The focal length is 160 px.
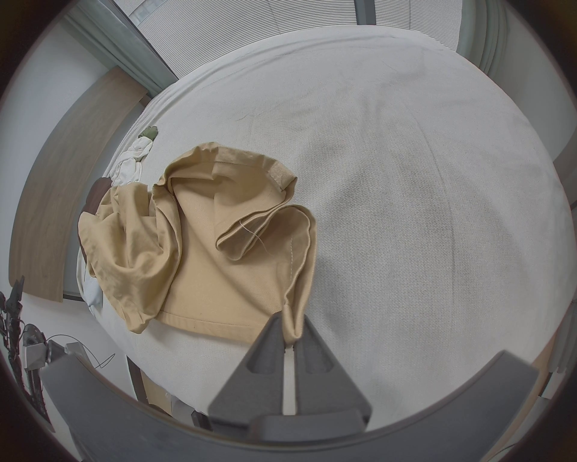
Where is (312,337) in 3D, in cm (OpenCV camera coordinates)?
(1.2, 5.1, 6.6)

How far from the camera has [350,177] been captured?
0.447 ft

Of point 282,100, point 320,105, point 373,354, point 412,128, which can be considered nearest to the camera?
point 373,354

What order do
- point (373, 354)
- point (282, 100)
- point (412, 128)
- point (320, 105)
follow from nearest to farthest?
point (373, 354)
point (412, 128)
point (320, 105)
point (282, 100)

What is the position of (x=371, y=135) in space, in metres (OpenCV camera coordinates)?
(0.093, -0.106, 0.143)

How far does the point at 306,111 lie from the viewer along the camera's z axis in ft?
0.60

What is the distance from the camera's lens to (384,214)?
0.394 ft

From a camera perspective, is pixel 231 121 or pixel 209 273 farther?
pixel 231 121

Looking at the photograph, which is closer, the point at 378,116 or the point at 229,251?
the point at 229,251

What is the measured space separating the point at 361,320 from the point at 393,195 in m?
0.11

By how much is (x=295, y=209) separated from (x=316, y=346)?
77 millimetres

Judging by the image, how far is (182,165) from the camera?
0.13 meters

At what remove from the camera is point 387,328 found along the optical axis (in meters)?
0.10

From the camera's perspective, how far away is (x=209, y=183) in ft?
0.44

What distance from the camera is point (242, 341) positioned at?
11.0 cm

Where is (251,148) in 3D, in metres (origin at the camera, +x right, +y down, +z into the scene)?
(-0.049, -0.112, 0.190)

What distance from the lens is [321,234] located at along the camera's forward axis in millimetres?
132

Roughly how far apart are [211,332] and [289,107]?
29.8 centimetres

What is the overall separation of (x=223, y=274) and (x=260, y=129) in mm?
197

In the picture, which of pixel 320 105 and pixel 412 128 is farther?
pixel 320 105

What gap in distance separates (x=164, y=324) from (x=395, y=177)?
325mm

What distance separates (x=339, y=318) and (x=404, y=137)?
197 mm

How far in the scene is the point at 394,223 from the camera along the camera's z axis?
0.12 m
